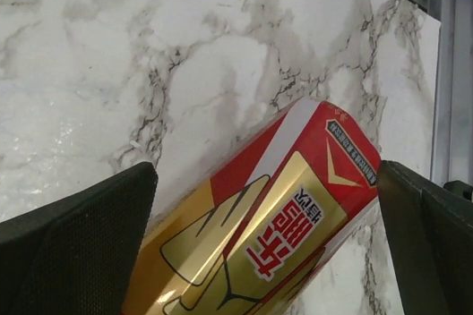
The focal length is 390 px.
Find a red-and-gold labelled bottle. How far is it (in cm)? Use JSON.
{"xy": [245, 241], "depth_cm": 14.3}
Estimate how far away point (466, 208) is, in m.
0.095
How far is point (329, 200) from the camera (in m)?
0.167
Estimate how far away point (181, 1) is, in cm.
23.9
